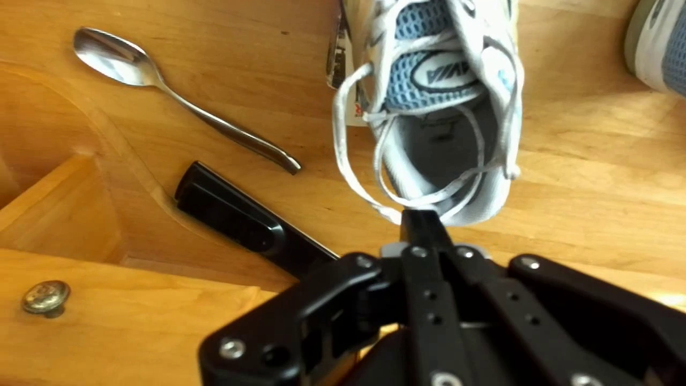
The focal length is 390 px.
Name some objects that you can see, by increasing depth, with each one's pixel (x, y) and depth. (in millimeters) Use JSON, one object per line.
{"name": "white and blue sneaker", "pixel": [441, 82], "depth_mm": 168}
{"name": "wooden drawer", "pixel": [118, 326], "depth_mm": 218}
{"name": "white and blue sneaker", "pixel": [655, 47], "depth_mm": 257}
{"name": "small printed card", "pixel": [340, 65], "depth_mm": 293}
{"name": "metal spoon", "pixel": [116, 58], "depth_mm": 320}
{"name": "black plastic handle", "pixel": [201, 193], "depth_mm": 380}

